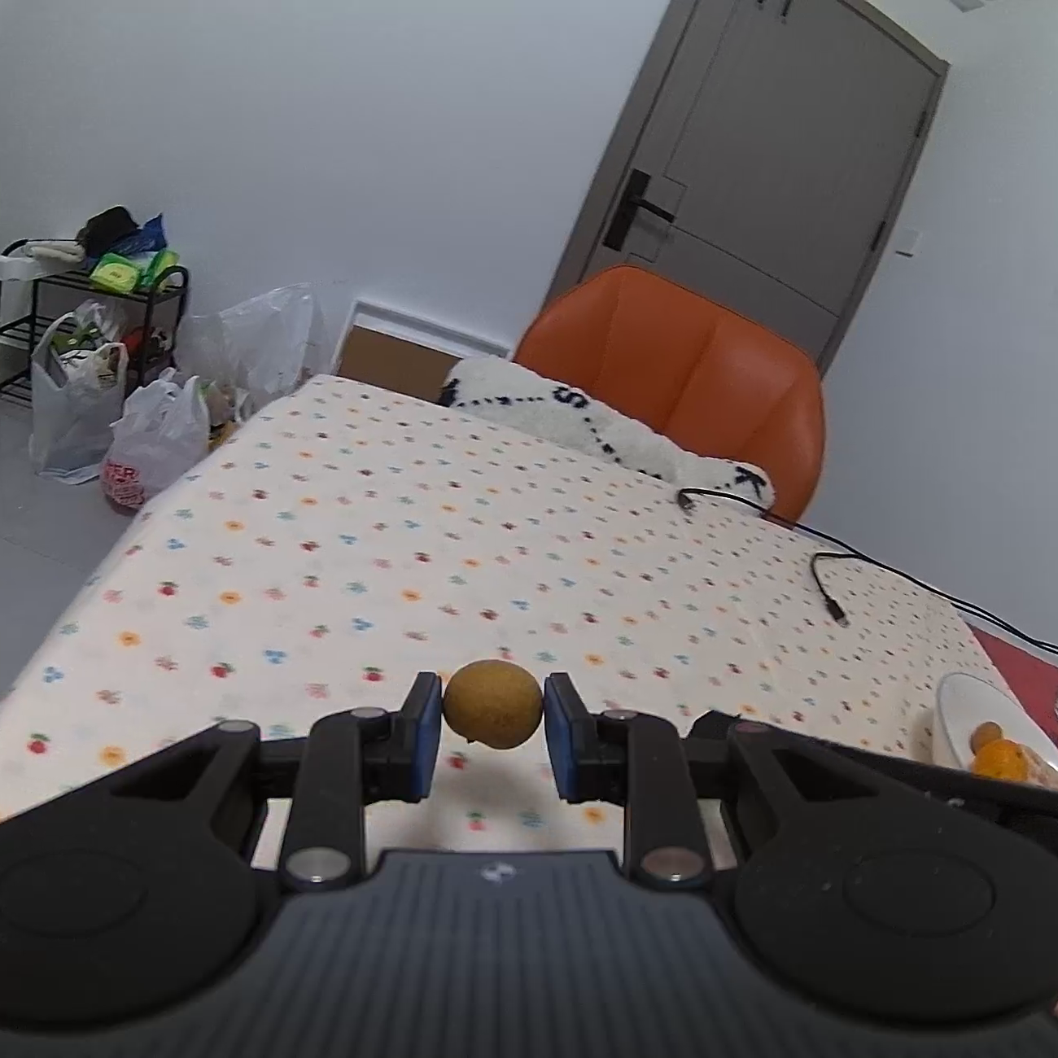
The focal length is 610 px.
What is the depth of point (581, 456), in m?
0.490
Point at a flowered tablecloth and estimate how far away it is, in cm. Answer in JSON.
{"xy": [421, 562], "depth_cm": 29.0}
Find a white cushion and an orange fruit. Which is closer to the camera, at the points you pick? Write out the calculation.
White cushion: pixel (609, 428), depth ≈ 78.5 cm
Orange fruit: pixel (999, 759), depth ≈ 25.9 cm
Comparison: 25.9 < 78.5
Closer to the camera: orange fruit
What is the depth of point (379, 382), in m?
1.557
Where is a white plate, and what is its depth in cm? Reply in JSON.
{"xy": [971, 721], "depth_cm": 31.3}
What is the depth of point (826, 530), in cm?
146.9
